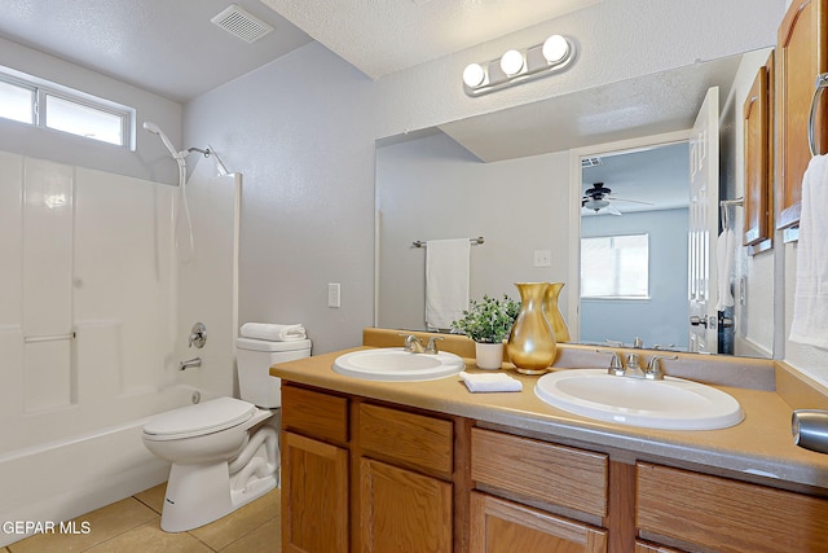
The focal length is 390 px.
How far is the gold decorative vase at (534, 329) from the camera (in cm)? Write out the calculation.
Edge pixels: (531, 282), (531, 375)
Actual size ≈ 31.2 cm
Size in pixels = 375 − 282 = 93 px
Distance = focal length × actual size / size in pixels = 390 × 31.2 / 93 = 130.8 cm
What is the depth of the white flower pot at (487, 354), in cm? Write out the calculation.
Edge pixels: (475, 356), (503, 356)
Actual size ≈ 10.1 cm
Size in pixels = 503 − 475 = 28 px
Distance = focal length × actual size / size in pixels = 390 × 10.1 / 28 = 140.7 cm
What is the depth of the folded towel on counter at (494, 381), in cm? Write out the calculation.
Edge pixels: (462, 382), (522, 383)
Actual size ≈ 17.0 cm
Size in pixels = √((522 − 462)² + (383 − 382)²) = 60 px
Distance = focal length × actual size / size in pixels = 390 × 17.0 / 60 = 110.5 cm
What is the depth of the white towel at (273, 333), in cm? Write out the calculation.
Edge pixels: (239, 332), (307, 334)
Actual size ≈ 36.6 cm
Size in pixels = √((307 − 239)² + (334 − 332)²) = 68 px
Distance = focal length × actual size / size in pixels = 390 × 36.6 / 68 = 209.9 cm
